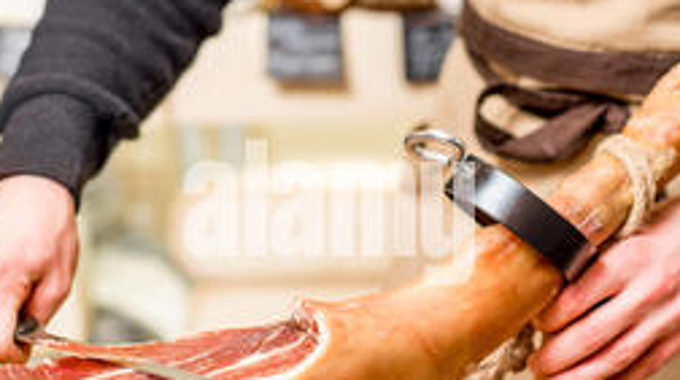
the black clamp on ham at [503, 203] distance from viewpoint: 47 in.
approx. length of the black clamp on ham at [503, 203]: 5 in.
